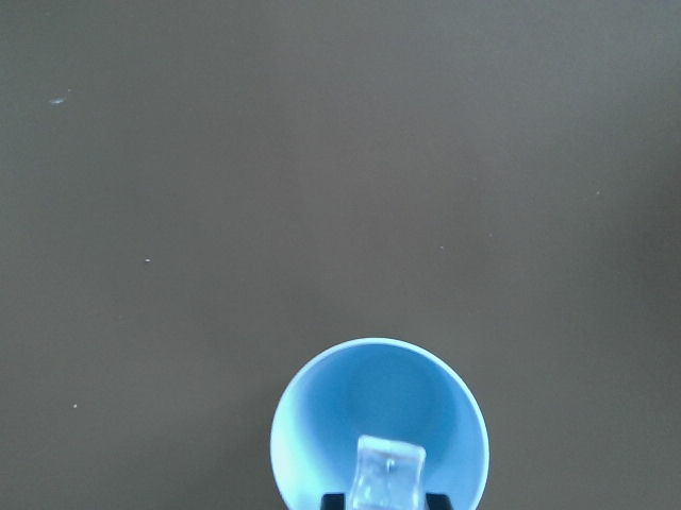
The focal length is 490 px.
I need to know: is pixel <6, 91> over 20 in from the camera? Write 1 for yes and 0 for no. 0
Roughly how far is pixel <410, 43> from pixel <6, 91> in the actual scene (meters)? approx. 0.248 m
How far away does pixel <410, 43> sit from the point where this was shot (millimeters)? approx. 264 mm
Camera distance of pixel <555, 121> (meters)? approx. 0.249 m
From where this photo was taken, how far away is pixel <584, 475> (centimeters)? approx. 23.6 cm
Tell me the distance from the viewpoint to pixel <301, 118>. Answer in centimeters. approx. 27.1 cm
